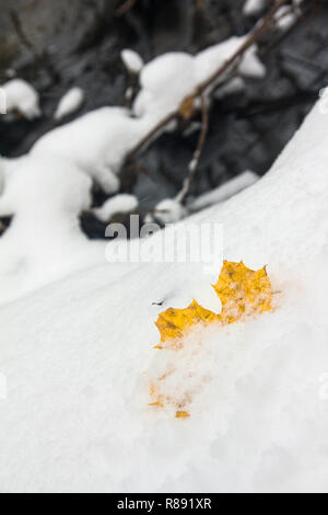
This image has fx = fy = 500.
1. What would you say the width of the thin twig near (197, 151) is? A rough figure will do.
about 1 cm
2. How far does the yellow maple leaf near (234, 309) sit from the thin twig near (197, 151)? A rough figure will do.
about 37 cm
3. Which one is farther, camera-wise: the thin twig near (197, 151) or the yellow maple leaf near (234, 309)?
the thin twig
